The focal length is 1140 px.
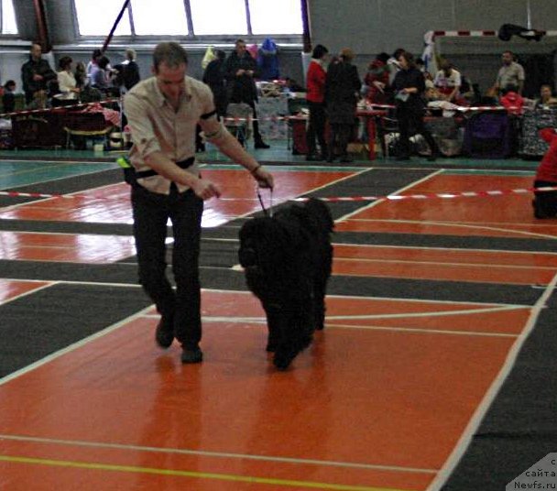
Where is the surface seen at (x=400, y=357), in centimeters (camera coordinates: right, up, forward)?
(66, -60, 612)

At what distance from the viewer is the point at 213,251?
954 cm

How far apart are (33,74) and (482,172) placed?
10048mm

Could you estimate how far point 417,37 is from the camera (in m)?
23.6

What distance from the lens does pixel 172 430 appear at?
4965 millimetres

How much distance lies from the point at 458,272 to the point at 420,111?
8984 millimetres

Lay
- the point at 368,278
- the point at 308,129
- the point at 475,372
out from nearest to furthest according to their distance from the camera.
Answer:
1. the point at 475,372
2. the point at 368,278
3. the point at 308,129

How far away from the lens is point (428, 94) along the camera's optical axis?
19.0 meters

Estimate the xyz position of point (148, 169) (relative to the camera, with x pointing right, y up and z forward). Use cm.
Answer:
(-67, 39, 585)

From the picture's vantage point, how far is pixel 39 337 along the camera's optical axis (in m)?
6.61

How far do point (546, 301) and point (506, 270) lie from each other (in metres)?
1.18

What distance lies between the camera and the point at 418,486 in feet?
13.9

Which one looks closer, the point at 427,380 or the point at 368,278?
the point at 427,380

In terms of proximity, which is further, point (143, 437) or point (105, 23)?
point (105, 23)

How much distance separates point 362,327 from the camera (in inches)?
270

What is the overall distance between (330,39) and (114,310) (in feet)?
58.7

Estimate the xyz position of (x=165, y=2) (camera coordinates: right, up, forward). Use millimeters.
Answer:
(-2734, 5877, 27469)

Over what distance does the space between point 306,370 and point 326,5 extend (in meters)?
19.3

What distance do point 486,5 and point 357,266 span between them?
50.2 feet

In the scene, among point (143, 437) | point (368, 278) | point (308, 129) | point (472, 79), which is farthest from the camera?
point (472, 79)

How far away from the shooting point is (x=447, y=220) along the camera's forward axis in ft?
37.0

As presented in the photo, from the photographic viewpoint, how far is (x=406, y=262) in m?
9.02
